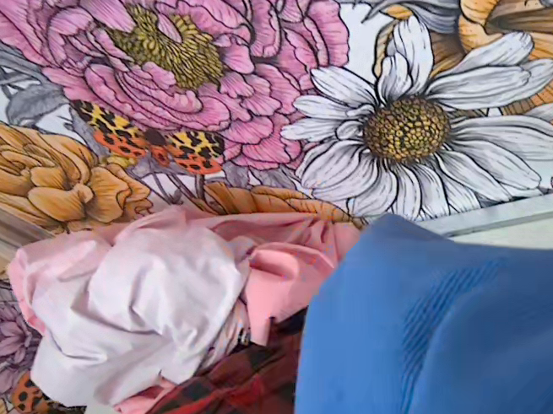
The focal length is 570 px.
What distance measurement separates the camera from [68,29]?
1.976 feet

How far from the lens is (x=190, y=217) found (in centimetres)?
69.4

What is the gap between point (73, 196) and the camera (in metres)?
0.87

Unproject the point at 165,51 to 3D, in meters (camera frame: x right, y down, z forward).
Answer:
(-0.090, -0.134, 0.585)

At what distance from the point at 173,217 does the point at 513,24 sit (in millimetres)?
412

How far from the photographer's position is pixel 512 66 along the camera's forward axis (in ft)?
1.48

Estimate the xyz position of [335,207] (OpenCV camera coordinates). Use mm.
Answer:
(78, 1, 714)

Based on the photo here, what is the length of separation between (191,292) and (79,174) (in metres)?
0.28

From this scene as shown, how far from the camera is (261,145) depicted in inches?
25.82

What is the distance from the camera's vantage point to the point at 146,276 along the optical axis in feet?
2.04

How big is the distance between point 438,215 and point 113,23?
374 mm

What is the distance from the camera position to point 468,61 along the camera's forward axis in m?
0.47

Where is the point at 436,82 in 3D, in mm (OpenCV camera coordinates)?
(144, -106, 498)

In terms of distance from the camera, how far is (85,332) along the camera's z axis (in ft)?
2.09

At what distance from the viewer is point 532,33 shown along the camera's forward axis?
41.9 cm

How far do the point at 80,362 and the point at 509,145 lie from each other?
468 mm
